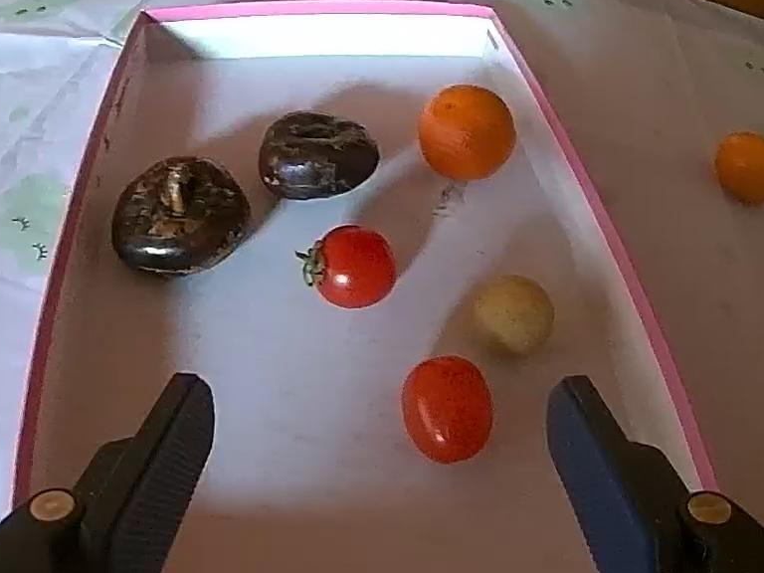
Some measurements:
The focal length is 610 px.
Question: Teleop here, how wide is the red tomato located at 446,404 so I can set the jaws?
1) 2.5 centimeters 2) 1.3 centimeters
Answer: 1) 2.5 centimeters

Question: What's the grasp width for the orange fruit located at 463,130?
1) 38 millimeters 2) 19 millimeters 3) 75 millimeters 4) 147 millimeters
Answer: 1) 38 millimeters

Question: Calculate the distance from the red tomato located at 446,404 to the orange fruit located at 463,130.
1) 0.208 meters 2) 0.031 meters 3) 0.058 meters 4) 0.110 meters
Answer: 4) 0.110 meters

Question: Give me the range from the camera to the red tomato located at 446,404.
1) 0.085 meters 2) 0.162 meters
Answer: 2) 0.162 meters

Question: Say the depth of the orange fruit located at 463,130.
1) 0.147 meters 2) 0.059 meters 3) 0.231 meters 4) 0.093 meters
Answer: 3) 0.231 meters

